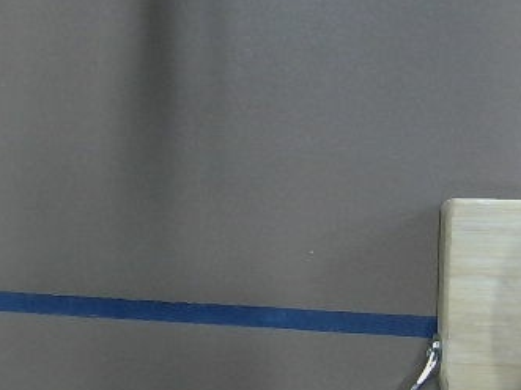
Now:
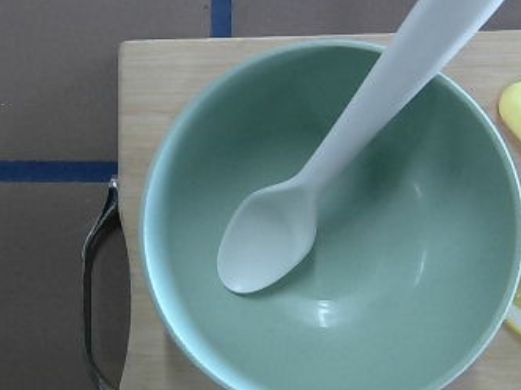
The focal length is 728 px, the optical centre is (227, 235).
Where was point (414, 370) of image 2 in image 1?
out of view
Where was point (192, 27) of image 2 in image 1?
[514, 179]
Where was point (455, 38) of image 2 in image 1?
out of view
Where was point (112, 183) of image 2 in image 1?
[430, 342]
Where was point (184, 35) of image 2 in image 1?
[506, 188]
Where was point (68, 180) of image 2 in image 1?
[377, 333]
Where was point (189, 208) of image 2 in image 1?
out of view
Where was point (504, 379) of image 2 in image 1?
out of view
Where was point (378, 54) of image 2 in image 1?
out of view
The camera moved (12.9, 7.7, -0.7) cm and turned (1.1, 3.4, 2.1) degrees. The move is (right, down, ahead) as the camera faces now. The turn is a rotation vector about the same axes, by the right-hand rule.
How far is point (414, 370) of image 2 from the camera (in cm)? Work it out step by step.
Match in image 1: out of view, so can't triangulate
Estimated depth ≈ 26.5 cm
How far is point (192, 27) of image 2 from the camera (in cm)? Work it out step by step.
Match in image 1: (514, 179)
Lens distortion: small
Corrected for the turn = (514, 179) rotated by (-1.1, -3.4, -2.1) degrees = (463, 185)
Parallax in x = 463 - 192 = 271 px
Pixels from centre = 463 - 227 = 236 px
Depth = (focal length × move right - pixels from centre × move ahead) / parallax = (728 × 12.9 - 236 × (-0.7)) / 271 = (9391.2 - (-165.2)) / 271 = 9556.4 / 271 = 35.3 cm
